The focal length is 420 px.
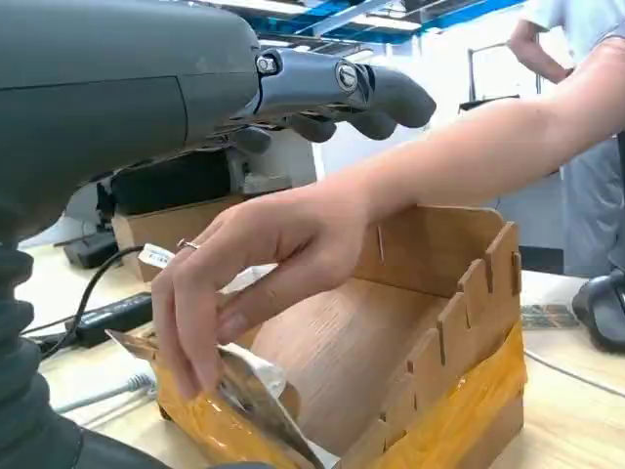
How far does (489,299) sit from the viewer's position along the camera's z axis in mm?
206

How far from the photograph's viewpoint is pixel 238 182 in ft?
2.497

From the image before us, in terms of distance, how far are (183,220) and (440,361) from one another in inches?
24.55

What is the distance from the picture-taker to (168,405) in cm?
27.8

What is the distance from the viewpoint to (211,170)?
2.482 feet

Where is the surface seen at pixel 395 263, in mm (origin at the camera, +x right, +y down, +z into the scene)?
(55, 19, 277)

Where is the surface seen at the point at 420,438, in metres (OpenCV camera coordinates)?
(0.046, 0.087, 0.175)

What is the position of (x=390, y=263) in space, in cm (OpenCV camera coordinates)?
(5.2, 1.9, 28.0)

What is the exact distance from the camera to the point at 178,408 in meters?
0.263

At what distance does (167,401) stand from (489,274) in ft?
0.716

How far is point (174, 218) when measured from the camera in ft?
2.386

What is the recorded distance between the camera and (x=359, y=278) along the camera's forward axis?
0.308 m

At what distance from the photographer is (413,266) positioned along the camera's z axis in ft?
0.872

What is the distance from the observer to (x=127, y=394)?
334mm

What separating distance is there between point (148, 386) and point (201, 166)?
0.482 meters

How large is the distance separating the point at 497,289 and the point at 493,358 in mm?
34
